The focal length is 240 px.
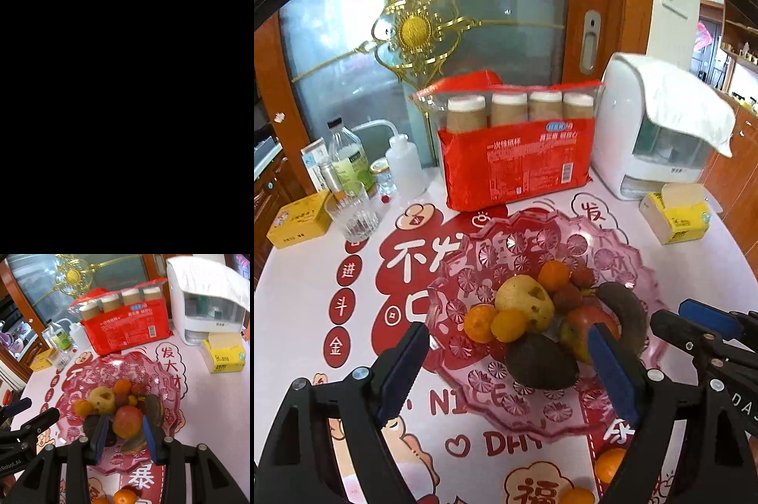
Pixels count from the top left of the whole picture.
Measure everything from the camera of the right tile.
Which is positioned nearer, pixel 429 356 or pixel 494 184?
pixel 429 356

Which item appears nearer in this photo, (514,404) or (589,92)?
(514,404)

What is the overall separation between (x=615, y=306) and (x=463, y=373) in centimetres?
18.4

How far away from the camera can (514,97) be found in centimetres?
30.5

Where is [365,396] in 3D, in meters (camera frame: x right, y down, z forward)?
(-0.047, 0.048, 0.059)

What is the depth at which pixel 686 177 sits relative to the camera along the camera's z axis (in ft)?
1.205

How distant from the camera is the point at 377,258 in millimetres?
357

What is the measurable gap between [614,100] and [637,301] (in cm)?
34.8

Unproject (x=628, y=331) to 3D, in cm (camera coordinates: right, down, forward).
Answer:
(13.3, 8.5, 22.4)

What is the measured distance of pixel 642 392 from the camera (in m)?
0.061

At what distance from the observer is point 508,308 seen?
0.807ft

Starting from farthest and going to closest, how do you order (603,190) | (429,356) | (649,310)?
1. (603,190)
2. (429,356)
3. (649,310)

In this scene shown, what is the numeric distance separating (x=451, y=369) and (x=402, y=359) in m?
0.136

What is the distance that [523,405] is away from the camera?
19.3 cm

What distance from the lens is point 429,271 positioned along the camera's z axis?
34.3 cm

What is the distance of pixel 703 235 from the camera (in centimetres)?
38.0
